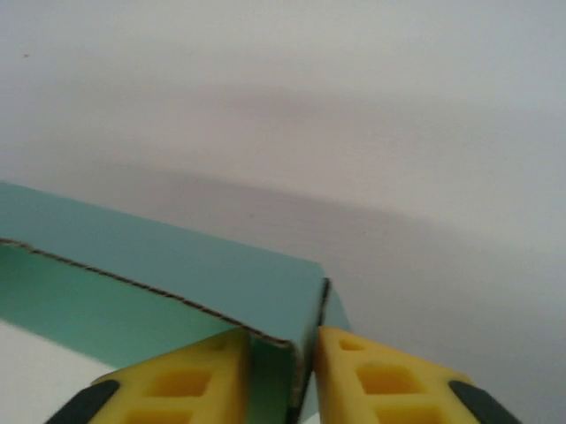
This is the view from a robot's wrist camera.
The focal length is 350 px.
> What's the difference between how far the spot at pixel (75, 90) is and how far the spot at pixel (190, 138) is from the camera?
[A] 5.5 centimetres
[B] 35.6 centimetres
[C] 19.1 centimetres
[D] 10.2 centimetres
A
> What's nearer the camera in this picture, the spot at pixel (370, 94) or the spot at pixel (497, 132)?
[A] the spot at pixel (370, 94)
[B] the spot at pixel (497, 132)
B
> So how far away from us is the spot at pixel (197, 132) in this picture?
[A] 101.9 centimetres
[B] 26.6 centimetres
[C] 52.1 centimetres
B
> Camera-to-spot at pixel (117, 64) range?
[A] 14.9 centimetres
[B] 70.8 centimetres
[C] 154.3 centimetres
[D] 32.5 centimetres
D
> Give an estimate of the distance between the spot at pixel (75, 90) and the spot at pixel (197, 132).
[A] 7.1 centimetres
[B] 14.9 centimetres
B
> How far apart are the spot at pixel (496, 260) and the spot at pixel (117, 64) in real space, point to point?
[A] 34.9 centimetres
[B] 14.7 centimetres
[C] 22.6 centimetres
A
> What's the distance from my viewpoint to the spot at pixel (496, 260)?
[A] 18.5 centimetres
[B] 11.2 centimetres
A
